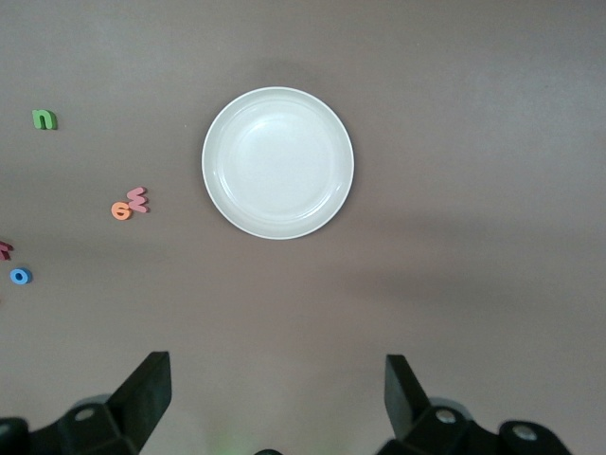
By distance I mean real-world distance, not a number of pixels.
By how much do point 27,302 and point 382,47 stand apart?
63.3 centimetres

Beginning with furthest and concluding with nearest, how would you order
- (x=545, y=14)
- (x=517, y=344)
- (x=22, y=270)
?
(x=517, y=344), (x=22, y=270), (x=545, y=14)

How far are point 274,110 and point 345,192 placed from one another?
0.143m

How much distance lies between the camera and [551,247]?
21.06 inches

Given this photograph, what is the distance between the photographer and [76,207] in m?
0.517

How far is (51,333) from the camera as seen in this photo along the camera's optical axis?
57.0cm

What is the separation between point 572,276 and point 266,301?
463 millimetres

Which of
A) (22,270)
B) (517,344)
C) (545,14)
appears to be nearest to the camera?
(545,14)

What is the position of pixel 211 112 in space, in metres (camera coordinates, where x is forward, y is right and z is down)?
(0.484, -0.124, -0.155)

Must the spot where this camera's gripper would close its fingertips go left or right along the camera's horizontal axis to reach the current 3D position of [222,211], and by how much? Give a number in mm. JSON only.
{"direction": "left", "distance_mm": 101}

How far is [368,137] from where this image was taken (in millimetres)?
494

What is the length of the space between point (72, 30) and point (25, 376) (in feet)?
1.750

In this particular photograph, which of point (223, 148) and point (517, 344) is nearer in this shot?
point (223, 148)

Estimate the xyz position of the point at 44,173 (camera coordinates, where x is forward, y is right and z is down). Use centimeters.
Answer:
(50.5, -36.2, -7.7)

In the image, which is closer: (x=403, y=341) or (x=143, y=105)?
(x=143, y=105)

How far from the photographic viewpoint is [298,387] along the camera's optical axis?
23.46 inches

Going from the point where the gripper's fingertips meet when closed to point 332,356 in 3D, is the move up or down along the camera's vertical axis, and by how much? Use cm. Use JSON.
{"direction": "down", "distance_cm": 14.3}

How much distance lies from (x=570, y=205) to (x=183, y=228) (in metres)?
0.556

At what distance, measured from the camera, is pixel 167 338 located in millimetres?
573

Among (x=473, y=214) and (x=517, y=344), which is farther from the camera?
(x=517, y=344)

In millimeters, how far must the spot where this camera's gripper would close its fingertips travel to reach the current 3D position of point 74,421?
82

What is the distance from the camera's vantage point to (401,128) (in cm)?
49.1

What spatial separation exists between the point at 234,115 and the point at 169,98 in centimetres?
9.0

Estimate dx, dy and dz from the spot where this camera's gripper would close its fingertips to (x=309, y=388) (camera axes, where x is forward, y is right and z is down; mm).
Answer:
(433, 17, 200)

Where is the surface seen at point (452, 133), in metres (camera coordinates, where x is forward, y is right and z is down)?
(0.492, 0.198, -0.129)

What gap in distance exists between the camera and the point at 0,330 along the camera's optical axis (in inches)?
22.37

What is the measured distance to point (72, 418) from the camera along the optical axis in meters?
0.103
